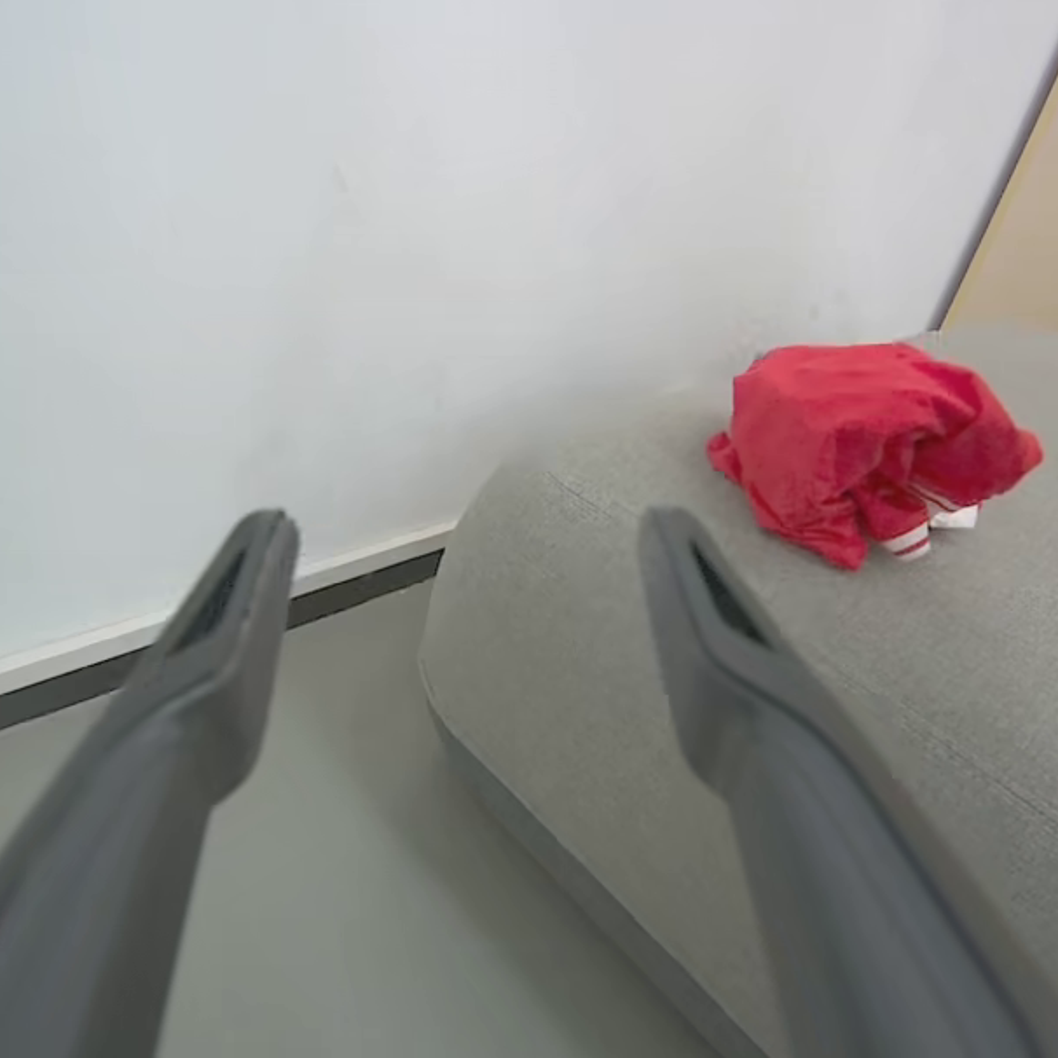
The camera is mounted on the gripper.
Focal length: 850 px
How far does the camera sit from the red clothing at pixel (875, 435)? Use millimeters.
468
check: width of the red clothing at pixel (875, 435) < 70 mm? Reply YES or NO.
NO.
